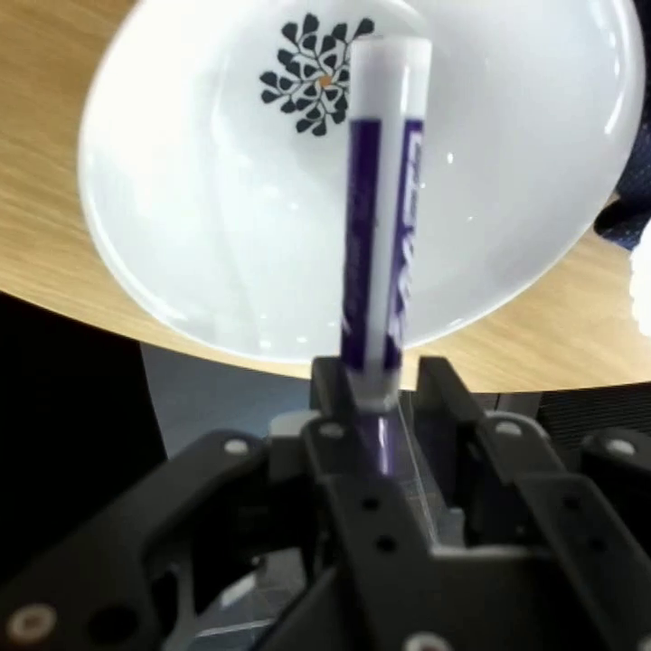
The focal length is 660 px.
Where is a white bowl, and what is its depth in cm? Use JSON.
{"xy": [216, 226], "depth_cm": 21.6}
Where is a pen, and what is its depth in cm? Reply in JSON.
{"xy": [374, 226], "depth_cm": 14.0}
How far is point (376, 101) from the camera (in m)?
0.131
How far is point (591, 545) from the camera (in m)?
0.088
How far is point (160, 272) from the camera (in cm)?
19.5
